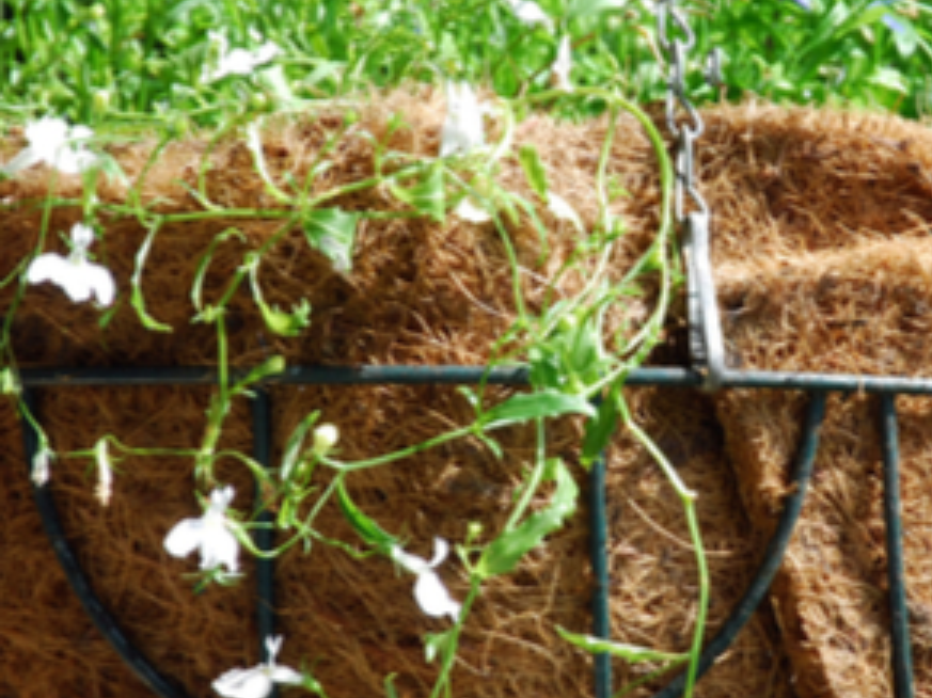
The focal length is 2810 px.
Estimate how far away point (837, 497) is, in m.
0.58
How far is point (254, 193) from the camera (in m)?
0.56
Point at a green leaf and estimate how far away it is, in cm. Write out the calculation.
Position in the image: (619, 648)
Opposite edges: (558, 635), (683, 661)
Span in pixels = √((683 - 558)² + (661 - 635)²) = 128 px
True span ≈ 2.5 cm
Depth = focal length · true span / span in pixels = 2810 · 2.5 / 128 = 54.9 cm
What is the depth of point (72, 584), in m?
0.59
